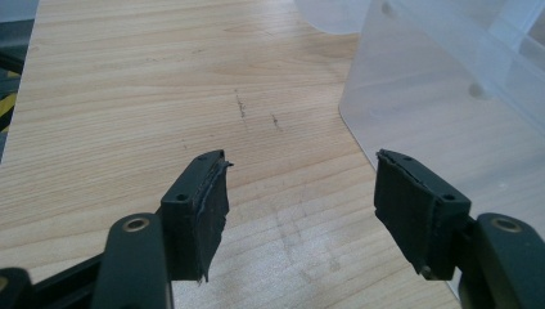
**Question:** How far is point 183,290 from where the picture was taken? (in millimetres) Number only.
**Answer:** 134

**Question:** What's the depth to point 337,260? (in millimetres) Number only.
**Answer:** 146

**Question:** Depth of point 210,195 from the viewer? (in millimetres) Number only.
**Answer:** 81

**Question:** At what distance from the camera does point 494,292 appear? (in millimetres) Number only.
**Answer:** 53

